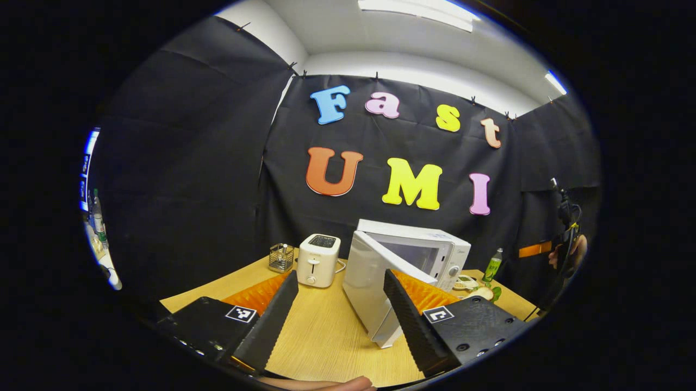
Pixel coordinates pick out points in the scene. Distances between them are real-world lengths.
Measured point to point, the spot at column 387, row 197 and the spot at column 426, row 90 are 37.3 inches apart.
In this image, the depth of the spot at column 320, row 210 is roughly 37.4 inches.
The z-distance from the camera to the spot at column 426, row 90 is 36.7 inches.
